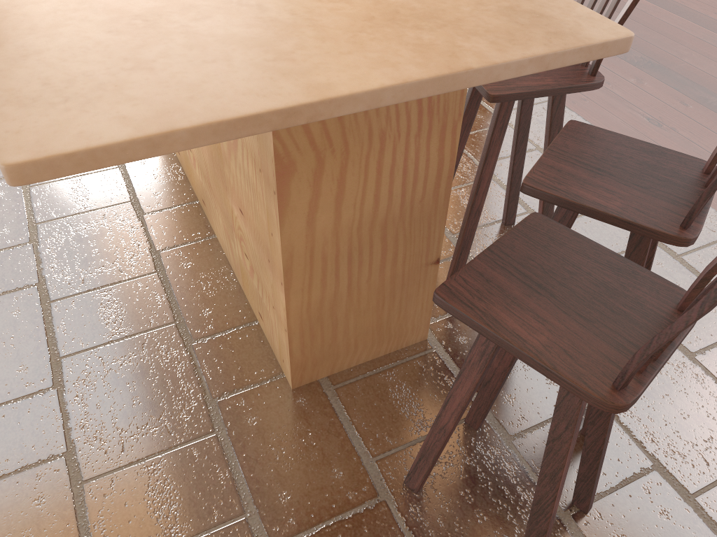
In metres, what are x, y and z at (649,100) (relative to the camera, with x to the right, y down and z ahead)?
(1.74, -1.00, 3.70)

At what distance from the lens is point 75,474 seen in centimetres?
187

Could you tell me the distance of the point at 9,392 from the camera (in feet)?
6.82

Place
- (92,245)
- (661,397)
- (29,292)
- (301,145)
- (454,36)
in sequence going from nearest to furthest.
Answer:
1. (454,36)
2. (301,145)
3. (661,397)
4. (29,292)
5. (92,245)

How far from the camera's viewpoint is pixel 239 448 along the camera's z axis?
1949 mm

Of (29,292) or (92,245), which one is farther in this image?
(92,245)

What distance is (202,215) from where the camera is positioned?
2.79m

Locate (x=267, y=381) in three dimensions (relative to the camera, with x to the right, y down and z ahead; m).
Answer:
(-0.31, 0.39, 2.14)

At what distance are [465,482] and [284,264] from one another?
2.83ft

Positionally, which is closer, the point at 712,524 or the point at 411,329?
the point at 712,524

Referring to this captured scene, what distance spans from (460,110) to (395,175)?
242 millimetres

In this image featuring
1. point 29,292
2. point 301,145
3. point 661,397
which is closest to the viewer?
point 301,145

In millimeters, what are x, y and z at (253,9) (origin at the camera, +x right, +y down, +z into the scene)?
(-219, -543, 1300)

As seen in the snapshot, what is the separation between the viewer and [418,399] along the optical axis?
2.10m

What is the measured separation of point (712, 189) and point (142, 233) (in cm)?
217

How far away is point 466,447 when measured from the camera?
198 centimetres

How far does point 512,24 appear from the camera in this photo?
128 centimetres

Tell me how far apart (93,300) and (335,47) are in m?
1.65

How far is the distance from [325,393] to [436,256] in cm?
60

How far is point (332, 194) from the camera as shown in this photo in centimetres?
164

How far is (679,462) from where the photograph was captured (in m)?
1.96

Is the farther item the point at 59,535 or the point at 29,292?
the point at 29,292

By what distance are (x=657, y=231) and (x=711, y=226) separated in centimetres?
167
